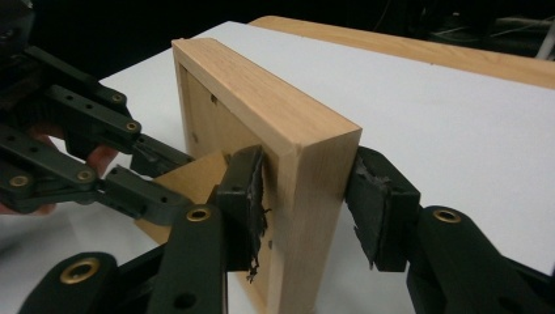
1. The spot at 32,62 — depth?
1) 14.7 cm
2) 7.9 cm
1) 14.7 cm
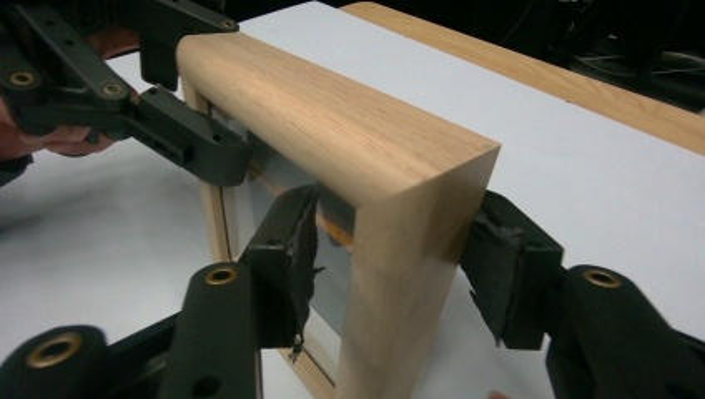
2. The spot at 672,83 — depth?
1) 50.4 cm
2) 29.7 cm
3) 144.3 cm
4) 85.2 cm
3) 144.3 cm
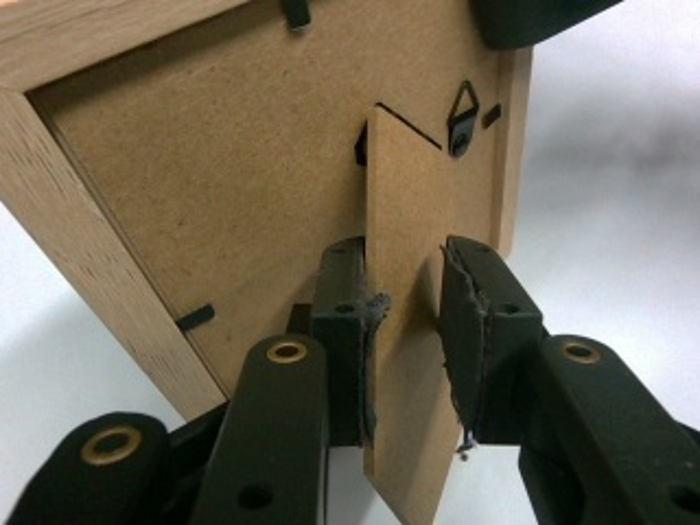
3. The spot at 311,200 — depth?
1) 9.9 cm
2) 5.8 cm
1) 9.9 cm
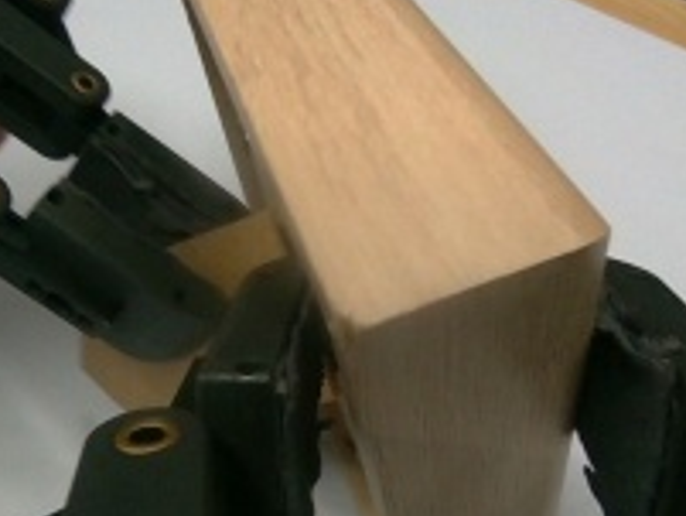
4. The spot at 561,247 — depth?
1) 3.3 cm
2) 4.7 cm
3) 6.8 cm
3) 6.8 cm
